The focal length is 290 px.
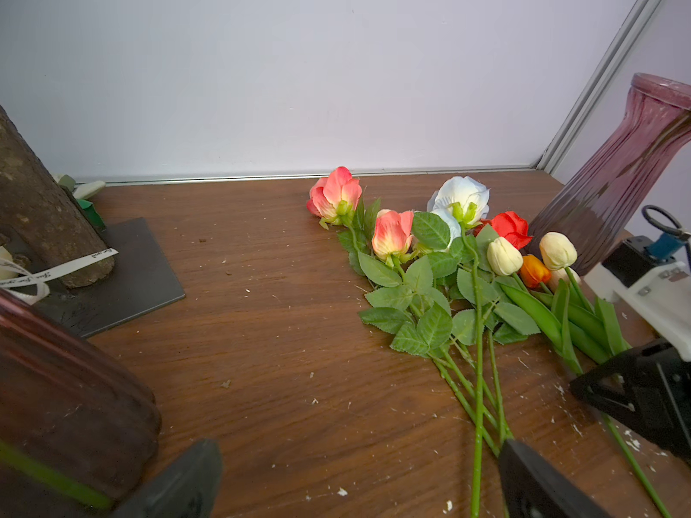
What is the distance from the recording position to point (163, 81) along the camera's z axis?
403 mm

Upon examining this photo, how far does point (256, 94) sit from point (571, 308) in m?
0.501

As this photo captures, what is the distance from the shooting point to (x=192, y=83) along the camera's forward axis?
0.414 m

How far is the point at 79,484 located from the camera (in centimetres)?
14.5

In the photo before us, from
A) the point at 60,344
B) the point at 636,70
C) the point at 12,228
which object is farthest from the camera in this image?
the point at 636,70

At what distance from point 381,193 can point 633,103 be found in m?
0.321

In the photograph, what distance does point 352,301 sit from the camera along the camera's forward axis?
0.330m

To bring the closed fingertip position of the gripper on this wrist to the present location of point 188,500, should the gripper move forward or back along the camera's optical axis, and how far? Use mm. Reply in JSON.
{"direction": "back", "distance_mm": 18}

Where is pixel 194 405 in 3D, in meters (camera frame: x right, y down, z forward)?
(-0.121, 0.111, 0.231)

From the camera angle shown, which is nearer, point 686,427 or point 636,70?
point 686,427

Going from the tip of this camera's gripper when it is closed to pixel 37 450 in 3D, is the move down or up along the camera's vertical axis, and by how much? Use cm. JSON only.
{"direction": "down", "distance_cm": 2.1}

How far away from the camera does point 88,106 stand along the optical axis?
39.3 centimetres

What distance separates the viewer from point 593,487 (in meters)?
0.223

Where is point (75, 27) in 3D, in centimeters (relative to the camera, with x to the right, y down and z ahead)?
(-29.7, -23.8, 35.3)

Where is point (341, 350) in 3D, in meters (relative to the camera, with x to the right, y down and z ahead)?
(-0.003, 0.086, 0.283)

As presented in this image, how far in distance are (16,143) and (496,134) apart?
71.2 cm

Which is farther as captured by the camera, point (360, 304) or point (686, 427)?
point (360, 304)

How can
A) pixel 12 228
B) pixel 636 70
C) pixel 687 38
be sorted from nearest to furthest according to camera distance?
pixel 12 228, pixel 687 38, pixel 636 70

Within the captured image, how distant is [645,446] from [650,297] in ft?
0.497

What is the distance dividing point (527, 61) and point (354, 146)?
35.3cm

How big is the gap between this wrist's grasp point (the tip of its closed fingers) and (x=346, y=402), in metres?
0.168

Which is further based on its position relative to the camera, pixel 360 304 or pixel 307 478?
pixel 360 304

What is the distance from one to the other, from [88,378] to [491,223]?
424 mm

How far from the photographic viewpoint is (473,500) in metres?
0.202

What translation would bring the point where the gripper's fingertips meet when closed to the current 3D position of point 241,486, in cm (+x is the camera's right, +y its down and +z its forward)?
(-7.6, 9.3, 10.5)

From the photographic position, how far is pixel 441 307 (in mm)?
299

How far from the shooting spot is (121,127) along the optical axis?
0.416 metres
